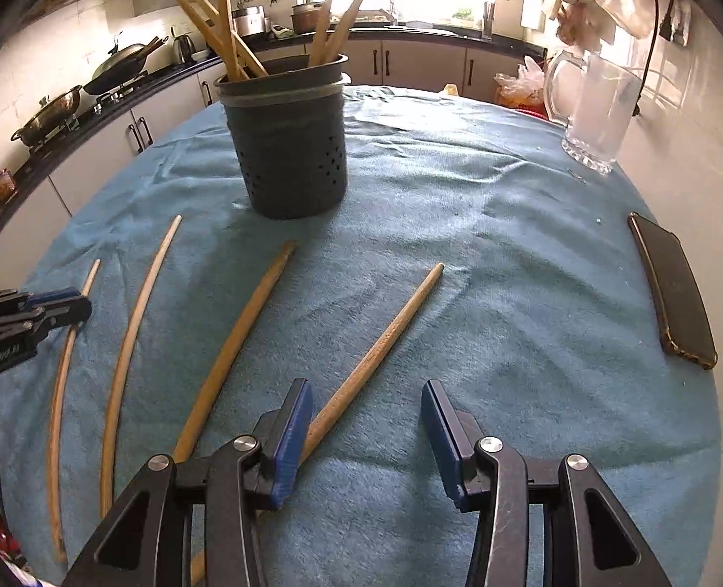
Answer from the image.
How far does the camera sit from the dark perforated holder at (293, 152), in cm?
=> 15.7 cm.
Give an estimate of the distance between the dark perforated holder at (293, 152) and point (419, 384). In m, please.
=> 0.141 m.
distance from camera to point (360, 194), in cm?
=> 21.2 cm.
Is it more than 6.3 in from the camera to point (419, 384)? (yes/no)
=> No.
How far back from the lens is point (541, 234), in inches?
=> 7.3 in.
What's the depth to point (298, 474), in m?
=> 0.104 m.
